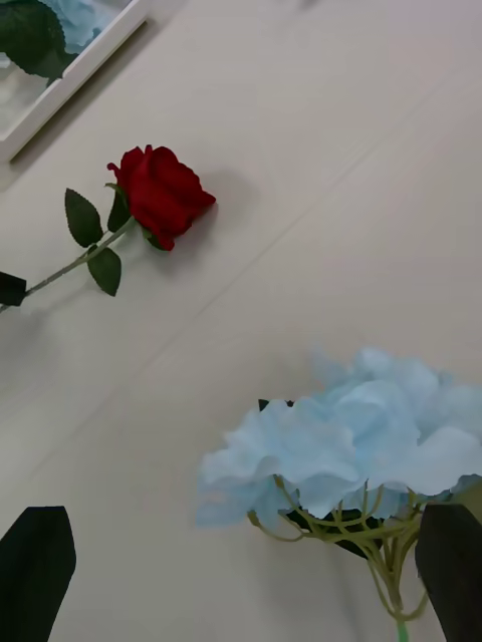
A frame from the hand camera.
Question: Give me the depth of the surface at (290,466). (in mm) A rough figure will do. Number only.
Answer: 144

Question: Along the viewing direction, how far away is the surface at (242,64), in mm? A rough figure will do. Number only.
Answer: 435

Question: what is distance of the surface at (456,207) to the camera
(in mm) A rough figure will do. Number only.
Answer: 270

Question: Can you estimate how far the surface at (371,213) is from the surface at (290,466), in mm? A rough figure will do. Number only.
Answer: 220

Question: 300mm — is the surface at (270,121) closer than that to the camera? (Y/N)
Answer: N

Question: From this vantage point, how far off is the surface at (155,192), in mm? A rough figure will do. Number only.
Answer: 338

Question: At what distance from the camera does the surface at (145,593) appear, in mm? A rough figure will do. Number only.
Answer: 266

